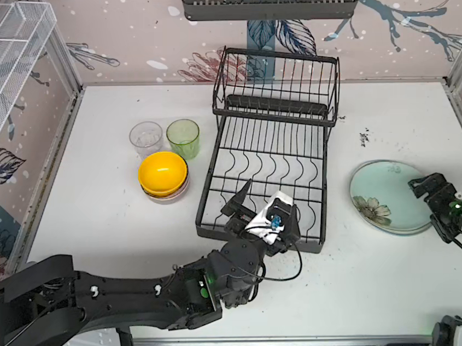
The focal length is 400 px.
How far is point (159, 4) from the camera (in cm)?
106.6
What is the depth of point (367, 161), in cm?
103.3
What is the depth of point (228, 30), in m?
1.144
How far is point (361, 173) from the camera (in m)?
0.989
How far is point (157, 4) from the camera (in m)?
1.066
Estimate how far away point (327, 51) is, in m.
1.202
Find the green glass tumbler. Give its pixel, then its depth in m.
(183, 135), 1.058 m
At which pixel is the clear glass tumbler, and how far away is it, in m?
(145, 137), 1.068 m
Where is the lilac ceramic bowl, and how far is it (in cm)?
(179, 192), 91.4 cm
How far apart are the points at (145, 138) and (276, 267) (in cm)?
47.6
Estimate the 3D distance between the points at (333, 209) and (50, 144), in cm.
81.0
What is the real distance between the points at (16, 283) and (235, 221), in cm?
32.7
